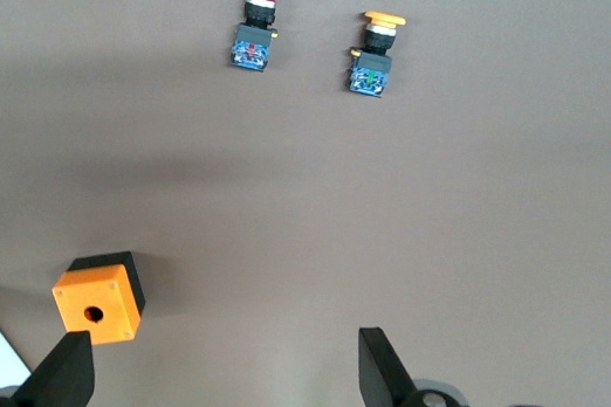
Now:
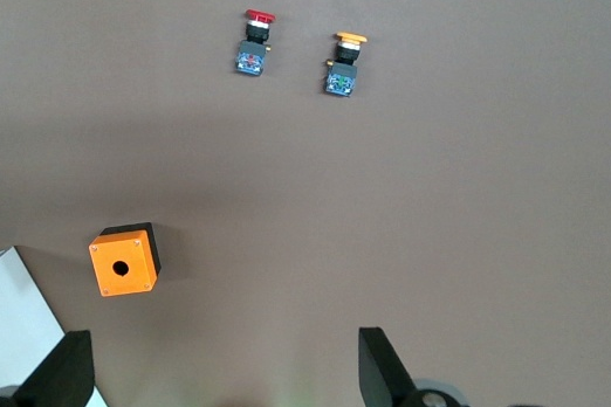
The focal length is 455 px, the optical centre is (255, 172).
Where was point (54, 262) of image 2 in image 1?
[15, 298]
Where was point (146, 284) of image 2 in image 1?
[127, 332]
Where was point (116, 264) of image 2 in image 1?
[88, 310]
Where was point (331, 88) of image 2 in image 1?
[357, 86]
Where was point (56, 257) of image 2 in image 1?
[17, 293]
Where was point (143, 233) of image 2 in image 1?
[120, 269]
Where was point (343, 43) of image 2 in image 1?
[373, 27]
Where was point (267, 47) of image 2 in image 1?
[273, 33]
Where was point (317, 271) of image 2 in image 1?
[334, 303]
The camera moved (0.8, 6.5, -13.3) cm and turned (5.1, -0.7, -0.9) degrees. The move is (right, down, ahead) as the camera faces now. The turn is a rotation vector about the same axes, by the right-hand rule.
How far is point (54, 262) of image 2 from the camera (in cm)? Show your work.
Same point in image 1: (15, 298)
Lens distortion: small
With the camera's turn undone = (15, 298) rotated by (-5.1, 0.7, 0.9) degrees = (13, 338)
Shift in y = 338 - 262 = 76 px
Pixels from centre = 338 - 172 = 166 px
Depth = (focal length · move down - pixels from centre · move ahead) / shift = (455 · 6.5 - 166 · (-13.3)) / 76 = (2957.5 - (-2207.8)) / 76 = 5165.3 / 76 = 68.0 cm
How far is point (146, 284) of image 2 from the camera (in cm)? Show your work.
Same point in image 1: (127, 332)
Lens distortion: small
With the camera's turn undone = (127, 332) rotated by (-5.1, 0.7, 0.9) degrees = (126, 376)
Shift in y = 376 - 284 = 92 px
Pixels from centre = 376 - 172 = 204 px
Depth = (focal length · move down - pixels from centre · move ahead) / shift = (455 · 6.5 - 204 · (-13.3)) / 92 = (2957.5 - (-2713.2)) / 92 = 5670.7 / 92 = 61.6 cm
